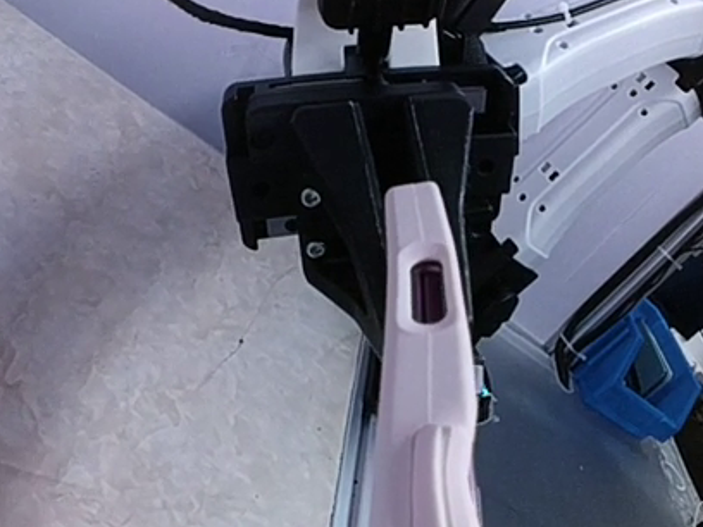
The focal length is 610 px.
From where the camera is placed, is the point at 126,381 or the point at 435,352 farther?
the point at 126,381

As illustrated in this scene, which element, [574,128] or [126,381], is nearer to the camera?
[126,381]

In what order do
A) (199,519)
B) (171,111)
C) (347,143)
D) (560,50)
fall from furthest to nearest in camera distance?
(171,111) → (560,50) → (199,519) → (347,143)

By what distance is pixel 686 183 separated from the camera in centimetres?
66.5

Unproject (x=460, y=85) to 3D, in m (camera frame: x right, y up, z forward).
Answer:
(0.038, 0.063, 0.206)

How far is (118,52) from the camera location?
0.666 metres

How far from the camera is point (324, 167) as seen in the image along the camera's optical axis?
0.559 feet

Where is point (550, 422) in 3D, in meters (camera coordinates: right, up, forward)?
(0.219, -0.178, 0.636)

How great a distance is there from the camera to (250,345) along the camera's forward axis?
17.47 inches

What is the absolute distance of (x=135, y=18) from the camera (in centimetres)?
64.7

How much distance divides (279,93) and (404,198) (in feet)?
0.236

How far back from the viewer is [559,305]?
760 millimetres

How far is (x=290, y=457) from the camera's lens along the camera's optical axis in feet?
1.255

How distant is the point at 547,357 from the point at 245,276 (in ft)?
1.470

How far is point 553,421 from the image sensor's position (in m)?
0.640

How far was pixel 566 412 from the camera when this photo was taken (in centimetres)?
67.9

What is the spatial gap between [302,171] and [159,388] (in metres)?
0.222

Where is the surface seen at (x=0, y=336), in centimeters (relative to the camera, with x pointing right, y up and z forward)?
(-20.1, -3.9, 30.7)

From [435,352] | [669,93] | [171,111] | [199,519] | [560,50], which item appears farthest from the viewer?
[171,111]

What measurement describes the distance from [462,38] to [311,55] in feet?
0.323

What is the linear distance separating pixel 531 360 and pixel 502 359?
0.235 ft

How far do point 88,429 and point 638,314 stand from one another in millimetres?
851

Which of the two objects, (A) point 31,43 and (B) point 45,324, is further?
(A) point 31,43
